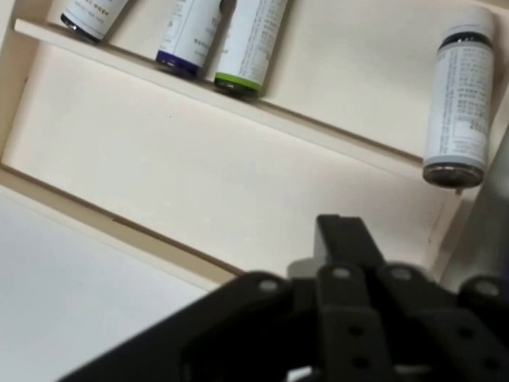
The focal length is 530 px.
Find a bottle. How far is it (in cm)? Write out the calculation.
Position in the image: (461, 99)
Edge pixels: (432, 95), (491, 102)
Span in the image = sqrt((491 - 432)^2 + (102 - 95)^2) = 59 px
Physical span ≈ 2.3 cm
Depth = focal length * physical span / span in the image = 530 * 2.3 / 59 = 20.7 cm
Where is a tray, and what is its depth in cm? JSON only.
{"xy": [102, 163], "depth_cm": 29.6}
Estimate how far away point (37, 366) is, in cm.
31.5
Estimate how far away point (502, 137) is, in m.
0.222
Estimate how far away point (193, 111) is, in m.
0.282
